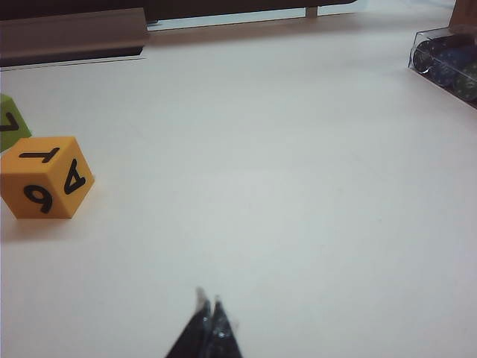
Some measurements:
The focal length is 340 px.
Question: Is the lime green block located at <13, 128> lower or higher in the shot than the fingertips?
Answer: Higher.

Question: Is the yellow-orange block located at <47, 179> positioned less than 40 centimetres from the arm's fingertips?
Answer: Yes.

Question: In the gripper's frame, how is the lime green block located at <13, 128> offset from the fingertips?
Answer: 25.5 centimetres left, 7.1 centimetres down and 28.7 centimetres forward.

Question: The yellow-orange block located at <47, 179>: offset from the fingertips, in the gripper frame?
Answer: 14.4 centimetres left, 5.5 centimetres down and 15.6 centimetres forward.

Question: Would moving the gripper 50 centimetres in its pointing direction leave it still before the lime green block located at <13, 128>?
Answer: No.

